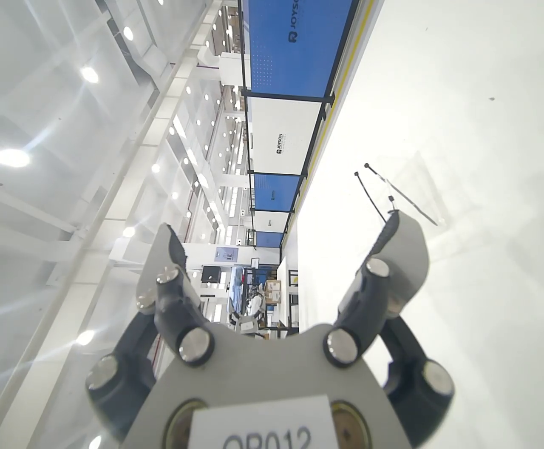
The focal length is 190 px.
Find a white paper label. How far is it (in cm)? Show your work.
Pixel: (290, 423)
Edges: (192, 422), (332, 422)
Apparent size = 332 - 192 = 140 px
Actual size ~ 3.4 cm
Depth = focal length * actual size / apparent size = 190 * 3.4 / 140 = 4.6 cm
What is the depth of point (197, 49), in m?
4.99
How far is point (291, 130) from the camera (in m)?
2.66
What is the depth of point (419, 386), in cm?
6.3
